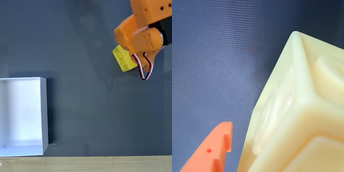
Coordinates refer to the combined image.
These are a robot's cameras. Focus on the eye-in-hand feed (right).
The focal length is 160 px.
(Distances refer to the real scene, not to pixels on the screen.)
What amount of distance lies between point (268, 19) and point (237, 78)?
0.238ft

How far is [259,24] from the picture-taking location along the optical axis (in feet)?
0.509

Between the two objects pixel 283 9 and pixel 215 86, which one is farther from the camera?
pixel 215 86

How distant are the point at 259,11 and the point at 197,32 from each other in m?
0.069

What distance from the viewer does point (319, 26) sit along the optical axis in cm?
14.9

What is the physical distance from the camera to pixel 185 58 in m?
0.189

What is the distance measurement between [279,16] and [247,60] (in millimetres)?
53

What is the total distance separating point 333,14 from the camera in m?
0.143

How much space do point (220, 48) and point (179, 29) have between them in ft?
0.167

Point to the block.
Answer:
(309,127)

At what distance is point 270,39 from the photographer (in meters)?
0.161

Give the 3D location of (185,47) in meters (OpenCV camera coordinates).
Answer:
(-0.084, -0.045, 0.181)

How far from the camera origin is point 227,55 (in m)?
0.178

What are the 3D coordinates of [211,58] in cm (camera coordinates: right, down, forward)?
(-5.3, -3.2, 18.3)

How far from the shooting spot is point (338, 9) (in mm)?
141

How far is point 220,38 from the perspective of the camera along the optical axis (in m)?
0.169
